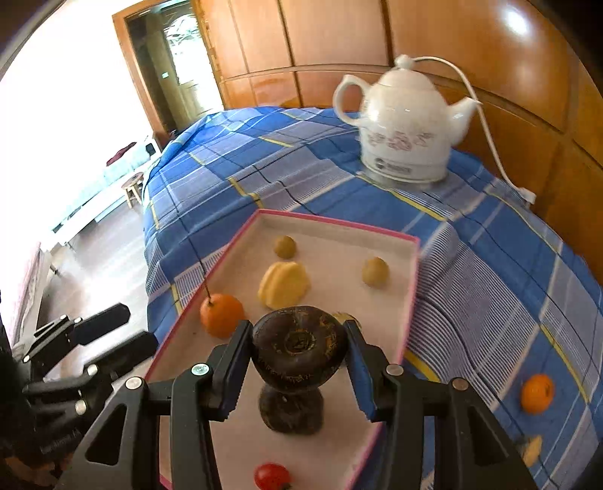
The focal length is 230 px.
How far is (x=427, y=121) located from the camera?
21.9 centimetres

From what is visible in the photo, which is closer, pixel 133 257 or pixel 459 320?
pixel 459 320

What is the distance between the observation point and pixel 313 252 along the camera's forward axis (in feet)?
0.822

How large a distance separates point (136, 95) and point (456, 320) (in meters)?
2.913

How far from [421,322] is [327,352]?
0.383 ft

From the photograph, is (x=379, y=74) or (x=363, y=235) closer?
(x=363, y=235)

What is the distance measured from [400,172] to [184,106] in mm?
4274

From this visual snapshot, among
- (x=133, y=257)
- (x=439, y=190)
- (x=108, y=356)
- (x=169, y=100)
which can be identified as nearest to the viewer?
(x=108, y=356)

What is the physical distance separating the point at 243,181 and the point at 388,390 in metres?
0.369

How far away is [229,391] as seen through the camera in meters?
0.071

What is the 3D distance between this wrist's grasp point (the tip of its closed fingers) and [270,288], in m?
0.079

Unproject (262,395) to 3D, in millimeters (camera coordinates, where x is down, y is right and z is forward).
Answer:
(93, -23, 142)

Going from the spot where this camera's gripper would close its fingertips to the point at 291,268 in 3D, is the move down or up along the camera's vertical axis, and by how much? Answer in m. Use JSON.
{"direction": "up", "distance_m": 0.032}

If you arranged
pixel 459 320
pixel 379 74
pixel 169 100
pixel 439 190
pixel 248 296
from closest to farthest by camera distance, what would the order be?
pixel 459 320, pixel 248 296, pixel 439 190, pixel 379 74, pixel 169 100

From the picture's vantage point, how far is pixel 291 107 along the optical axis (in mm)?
725

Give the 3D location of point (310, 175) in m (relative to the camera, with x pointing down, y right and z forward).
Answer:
(-0.138, 0.023, 0.349)

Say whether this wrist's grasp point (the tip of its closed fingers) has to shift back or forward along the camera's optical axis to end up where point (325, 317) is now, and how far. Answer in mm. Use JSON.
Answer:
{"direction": "back", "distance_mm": 24}

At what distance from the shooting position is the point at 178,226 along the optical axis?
0.328 metres

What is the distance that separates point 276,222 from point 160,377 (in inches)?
8.38

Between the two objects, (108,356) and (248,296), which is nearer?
(108,356)

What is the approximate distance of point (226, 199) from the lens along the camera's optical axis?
1.147 feet

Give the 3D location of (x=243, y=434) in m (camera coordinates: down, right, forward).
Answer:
(0.138, -0.043, 0.146)

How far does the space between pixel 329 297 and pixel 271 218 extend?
0.120 meters

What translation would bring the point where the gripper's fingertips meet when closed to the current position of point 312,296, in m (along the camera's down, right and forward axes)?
(-0.005, 0.014, 0.088)

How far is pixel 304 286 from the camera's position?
0.712 ft

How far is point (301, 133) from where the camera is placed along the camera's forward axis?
19.60 inches

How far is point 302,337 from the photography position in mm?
99
